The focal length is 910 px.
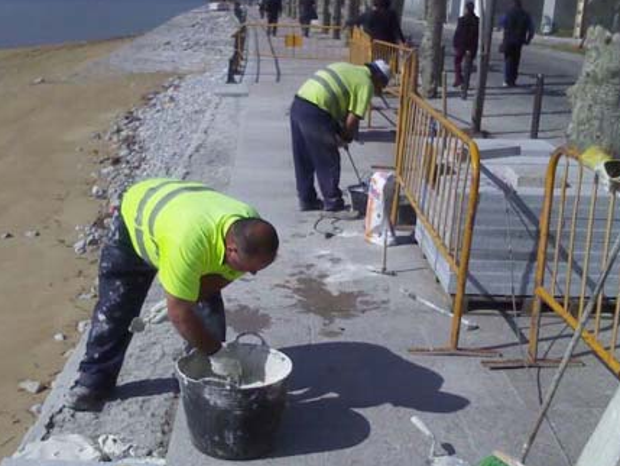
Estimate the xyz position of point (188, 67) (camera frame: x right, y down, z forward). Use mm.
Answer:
(-3935, -5351, 29529)

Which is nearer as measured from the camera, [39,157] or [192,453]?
[192,453]

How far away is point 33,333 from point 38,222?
439cm

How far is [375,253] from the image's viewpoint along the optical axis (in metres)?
7.56

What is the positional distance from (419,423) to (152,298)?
2.62 meters

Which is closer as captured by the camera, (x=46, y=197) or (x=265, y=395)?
(x=265, y=395)

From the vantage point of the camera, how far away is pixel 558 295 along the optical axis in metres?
6.18

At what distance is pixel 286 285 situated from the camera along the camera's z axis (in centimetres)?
673

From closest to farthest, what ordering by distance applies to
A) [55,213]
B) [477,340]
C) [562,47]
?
[477,340] → [55,213] → [562,47]

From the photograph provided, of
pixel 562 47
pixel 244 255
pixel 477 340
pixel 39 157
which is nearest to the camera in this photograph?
pixel 244 255

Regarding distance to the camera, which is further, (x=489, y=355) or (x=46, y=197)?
(x=46, y=197)

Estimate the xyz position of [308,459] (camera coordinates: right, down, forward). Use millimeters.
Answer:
(-7, 1081, 4306)

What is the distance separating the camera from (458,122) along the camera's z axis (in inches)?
588

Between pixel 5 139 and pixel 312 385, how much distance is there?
14913 millimetres

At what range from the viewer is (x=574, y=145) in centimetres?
888

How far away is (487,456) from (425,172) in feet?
10.1

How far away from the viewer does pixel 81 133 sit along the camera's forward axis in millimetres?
18031

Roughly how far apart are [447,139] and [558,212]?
928mm

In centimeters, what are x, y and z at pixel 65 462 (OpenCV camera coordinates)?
(-115, 107, 418)

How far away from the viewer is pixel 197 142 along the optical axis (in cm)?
1273

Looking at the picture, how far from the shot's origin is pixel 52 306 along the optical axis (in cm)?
831

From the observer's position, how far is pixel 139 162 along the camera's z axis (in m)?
14.2

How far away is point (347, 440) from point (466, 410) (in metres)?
0.74
